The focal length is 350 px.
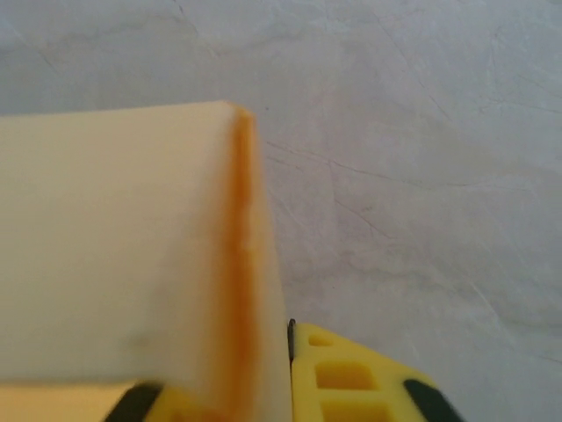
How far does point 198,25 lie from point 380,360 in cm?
16.6

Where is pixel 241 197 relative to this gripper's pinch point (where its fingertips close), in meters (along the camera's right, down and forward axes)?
(-0.016, -0.041, 0.051)

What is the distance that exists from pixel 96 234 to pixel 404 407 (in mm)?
127

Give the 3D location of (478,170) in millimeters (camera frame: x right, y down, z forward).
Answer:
(86, -18, 146)

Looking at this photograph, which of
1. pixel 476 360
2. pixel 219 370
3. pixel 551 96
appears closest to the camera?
pixel 219 370

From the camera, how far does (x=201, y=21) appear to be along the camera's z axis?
0.167 meters

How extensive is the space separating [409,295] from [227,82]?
4.80 inches

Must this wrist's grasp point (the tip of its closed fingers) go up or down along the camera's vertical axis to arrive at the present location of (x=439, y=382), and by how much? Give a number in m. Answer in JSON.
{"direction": "down", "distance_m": 0.029}

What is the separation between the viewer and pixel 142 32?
0.167m

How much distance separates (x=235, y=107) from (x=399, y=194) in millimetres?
82

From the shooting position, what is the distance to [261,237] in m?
0.141

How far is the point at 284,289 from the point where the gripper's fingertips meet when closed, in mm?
45

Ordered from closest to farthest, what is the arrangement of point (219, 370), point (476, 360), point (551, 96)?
point (219, 370), point (476, 360), point (551, 96)

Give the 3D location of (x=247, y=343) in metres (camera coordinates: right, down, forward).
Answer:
(-0.007, 0.030, 0.078)

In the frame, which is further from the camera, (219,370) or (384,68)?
(384,68)

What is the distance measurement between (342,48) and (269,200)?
0.266ft

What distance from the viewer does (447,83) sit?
155mm

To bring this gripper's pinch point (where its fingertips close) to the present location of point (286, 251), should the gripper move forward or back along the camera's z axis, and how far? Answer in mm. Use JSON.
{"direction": "forward", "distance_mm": 48}

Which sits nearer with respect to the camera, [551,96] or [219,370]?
[219,370]

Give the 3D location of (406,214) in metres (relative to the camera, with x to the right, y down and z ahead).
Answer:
(0.054, 0.001, 0.143)

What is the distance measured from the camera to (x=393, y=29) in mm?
163

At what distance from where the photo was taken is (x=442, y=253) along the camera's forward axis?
0.455 feet

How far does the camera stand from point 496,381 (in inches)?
5.02

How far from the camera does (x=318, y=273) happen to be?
139 mm

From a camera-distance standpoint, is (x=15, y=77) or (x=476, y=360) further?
(x=15, y=77)

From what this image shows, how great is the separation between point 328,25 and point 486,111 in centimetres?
8.2

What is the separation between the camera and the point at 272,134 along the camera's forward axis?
0.153 m
